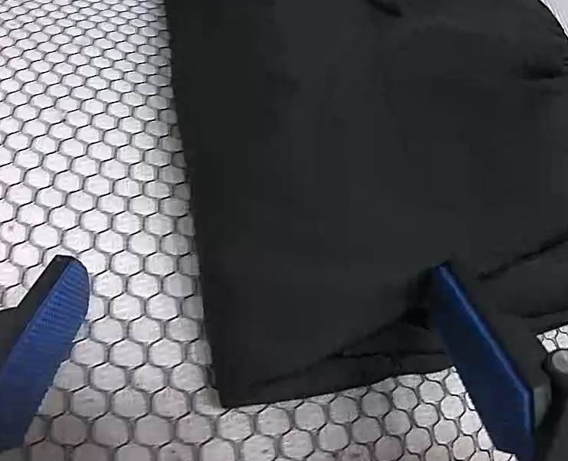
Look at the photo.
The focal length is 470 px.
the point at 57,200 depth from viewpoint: 6 in.
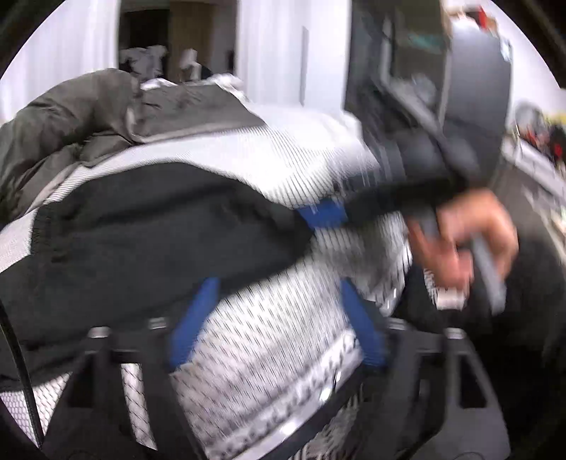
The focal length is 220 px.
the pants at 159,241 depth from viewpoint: 9 in.
